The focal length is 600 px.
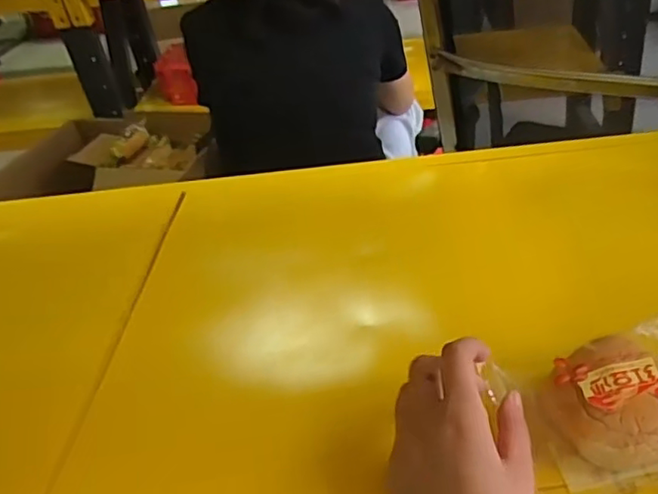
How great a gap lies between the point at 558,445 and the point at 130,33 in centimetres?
178.2

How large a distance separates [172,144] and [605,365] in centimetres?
133.6

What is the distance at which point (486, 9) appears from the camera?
2.364 m

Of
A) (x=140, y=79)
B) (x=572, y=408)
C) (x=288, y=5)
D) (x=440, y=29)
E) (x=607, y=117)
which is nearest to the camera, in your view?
(x=572, y=408)

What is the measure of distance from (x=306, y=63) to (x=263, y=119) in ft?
0.397

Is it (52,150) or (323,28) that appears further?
(52,150)

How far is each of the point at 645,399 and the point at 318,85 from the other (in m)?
0.832

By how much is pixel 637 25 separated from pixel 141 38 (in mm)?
1397

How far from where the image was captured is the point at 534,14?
76.74 inches

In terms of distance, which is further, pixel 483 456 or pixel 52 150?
pixel 52 150

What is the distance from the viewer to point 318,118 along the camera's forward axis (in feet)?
3.481

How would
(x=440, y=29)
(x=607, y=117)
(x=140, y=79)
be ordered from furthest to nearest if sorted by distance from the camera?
(x=140, y=79) → (x=607, y=117) → (x=440, y=29)

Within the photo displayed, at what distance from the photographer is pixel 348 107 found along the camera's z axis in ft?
3.496

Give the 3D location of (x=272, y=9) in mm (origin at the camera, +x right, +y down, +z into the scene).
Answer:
(-89, -386, 986)

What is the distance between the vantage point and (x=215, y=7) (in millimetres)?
1022

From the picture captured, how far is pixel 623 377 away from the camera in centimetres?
32.9

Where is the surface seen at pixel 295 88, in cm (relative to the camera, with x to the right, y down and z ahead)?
(-5.5, -27.0, 103.6)

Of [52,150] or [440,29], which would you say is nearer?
[440,29]

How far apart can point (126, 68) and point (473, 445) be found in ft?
5.609

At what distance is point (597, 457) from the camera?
0.317 metres

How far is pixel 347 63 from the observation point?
3.406 feet

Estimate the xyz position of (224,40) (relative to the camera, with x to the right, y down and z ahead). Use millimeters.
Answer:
(-164, -334, 996)

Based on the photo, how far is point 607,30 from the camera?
4.987 feet
